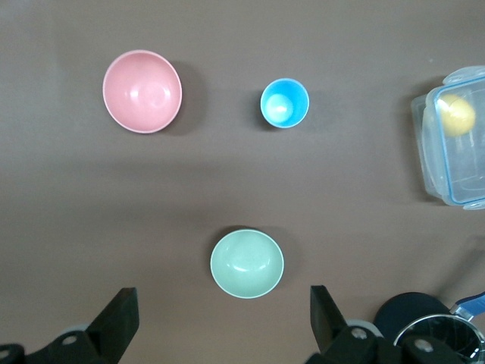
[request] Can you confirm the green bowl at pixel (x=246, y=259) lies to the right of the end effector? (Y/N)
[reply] Y.
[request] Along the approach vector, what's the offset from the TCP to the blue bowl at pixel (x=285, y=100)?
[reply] 38.6 cm.
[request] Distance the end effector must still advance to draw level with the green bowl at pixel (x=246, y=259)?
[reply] 40.3 cm.
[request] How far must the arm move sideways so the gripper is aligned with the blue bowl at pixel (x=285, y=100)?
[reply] Right by 8.8 cm.
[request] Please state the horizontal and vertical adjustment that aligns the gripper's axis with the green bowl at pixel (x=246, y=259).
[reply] Right by 1.9 cm / down by 13.9 cm.
